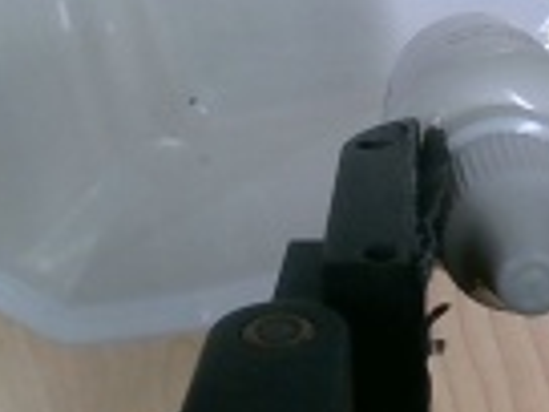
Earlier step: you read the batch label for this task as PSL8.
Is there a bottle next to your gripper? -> Yes, there is a bottle beside your gripper.
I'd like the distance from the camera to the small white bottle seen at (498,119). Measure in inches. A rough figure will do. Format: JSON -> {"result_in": 4}
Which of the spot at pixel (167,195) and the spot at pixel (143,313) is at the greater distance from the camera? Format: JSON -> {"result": "spot at pixel (167,195)"}
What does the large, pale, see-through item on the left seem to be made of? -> Translucent plastic
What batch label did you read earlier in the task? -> The batch label you read was PSL8.
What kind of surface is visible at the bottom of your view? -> A light wood-grain surface
